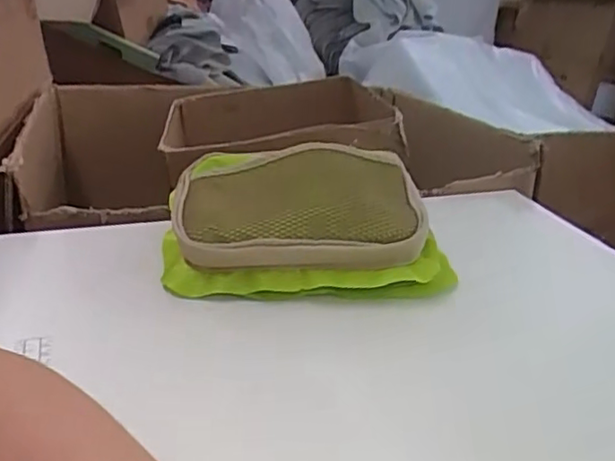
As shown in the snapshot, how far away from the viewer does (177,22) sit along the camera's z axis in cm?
224.9

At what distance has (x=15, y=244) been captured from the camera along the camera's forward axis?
21.13 inches

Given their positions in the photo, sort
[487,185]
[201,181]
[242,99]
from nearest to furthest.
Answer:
[201,181]
[487,185]
[242,99]

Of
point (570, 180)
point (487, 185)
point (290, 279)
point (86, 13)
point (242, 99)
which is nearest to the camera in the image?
point (290, 279)

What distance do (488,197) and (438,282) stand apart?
24.2cm

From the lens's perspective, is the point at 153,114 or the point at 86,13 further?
the point at 86,13

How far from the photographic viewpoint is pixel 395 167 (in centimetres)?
53.5

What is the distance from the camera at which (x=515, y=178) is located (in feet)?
2.448

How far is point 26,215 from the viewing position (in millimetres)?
561

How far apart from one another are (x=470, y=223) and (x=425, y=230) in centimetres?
18.4

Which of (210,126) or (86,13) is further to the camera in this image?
(86,13)

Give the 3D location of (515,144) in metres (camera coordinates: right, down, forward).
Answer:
(0.285, -0.117, 0.842)

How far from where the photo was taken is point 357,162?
0.534 m

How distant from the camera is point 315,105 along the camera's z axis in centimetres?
103.8

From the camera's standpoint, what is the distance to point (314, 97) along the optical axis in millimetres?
1021

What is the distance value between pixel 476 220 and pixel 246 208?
26.5 centimetres

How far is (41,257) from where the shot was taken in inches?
21.32

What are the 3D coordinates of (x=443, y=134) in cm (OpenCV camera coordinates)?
(19.4, -13.6, 88.0)

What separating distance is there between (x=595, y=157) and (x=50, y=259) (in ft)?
3.927

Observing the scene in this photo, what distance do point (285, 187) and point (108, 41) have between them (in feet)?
4.339

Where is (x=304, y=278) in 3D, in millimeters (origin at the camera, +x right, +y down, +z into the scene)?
(-2, 36, 464)

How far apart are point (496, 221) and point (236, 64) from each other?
6.781 ft

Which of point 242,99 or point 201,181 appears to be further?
point 242,99
